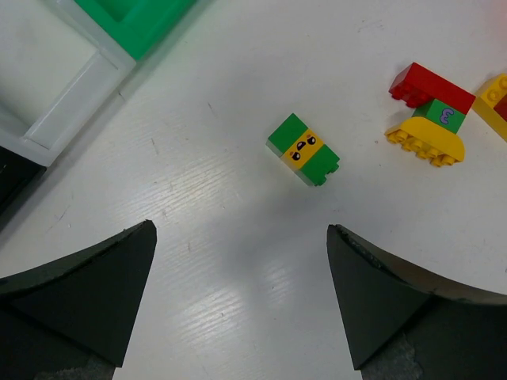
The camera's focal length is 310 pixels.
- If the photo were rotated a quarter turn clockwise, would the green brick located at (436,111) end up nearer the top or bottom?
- bottom
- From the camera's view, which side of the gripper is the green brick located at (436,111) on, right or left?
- right
